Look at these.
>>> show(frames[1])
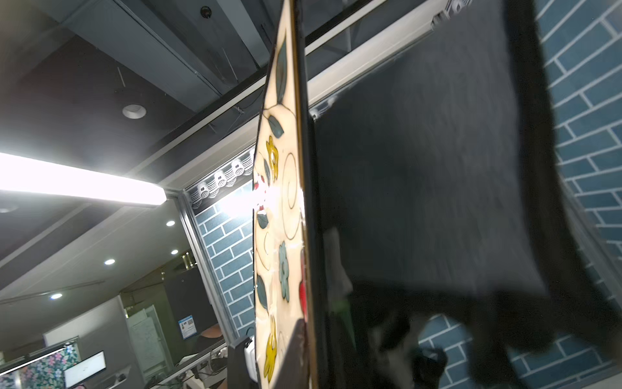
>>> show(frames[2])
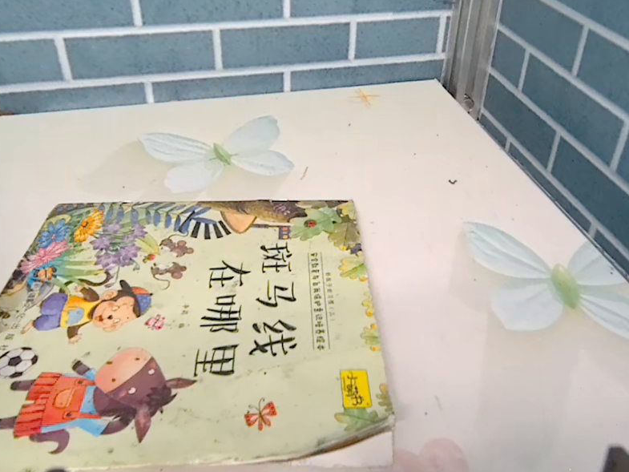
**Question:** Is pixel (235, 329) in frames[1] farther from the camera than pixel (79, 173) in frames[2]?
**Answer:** yep

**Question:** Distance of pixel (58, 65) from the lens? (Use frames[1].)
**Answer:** around 1476 millimetres

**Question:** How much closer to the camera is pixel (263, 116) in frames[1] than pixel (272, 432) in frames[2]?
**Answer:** 88 millimetres

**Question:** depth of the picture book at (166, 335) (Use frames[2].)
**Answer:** around 266 millimetres

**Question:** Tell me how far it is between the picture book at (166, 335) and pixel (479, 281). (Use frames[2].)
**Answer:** around 170 millimetres

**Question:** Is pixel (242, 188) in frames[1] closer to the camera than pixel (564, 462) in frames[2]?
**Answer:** nope

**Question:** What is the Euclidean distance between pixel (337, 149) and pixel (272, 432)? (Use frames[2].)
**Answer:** around 232 millimetres

